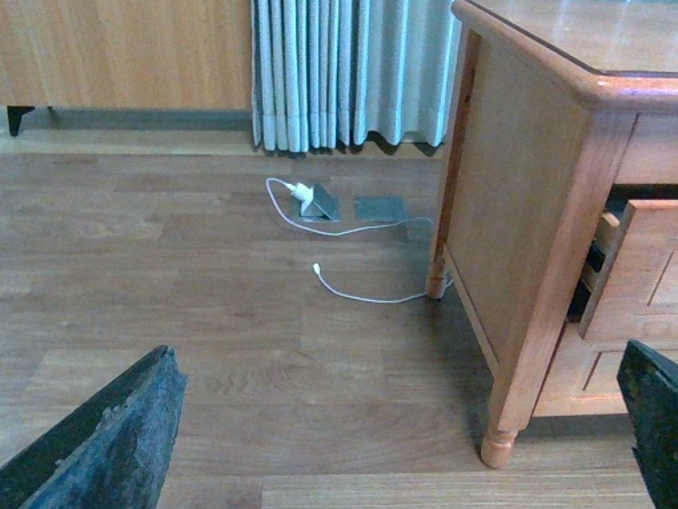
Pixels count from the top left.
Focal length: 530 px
Say the depth of the spot at pixel column 203, row 281.
Answer:
About 1006mm
Need depth of the spot at pixel column 265, row 63 from the camera.
Answer:
About 1326mm
How far is the spot at pixel column 265, row 63 to the spot at pixel column 287, row 55?
Answer:
About 57mm
What's the camera's distance to the spot at pixel column 393, row 411?
Answer:
About 765mm
What's the camera depth reading for the spot at pixel column 111, row 479?
Answer:
About 78mm
How far off is the spot at pixel column 287, row 55 from whoever took this picture?
Answer:
About 1315mm
From where this photo was taken, how far away is the spot at pixel column 413, row 480?
Answer:
About 670mm
Can you estimate how far the spot at pixel column 111, row 479 is from the spot at pixel column 203, row 281?
Answer:
About 954mm
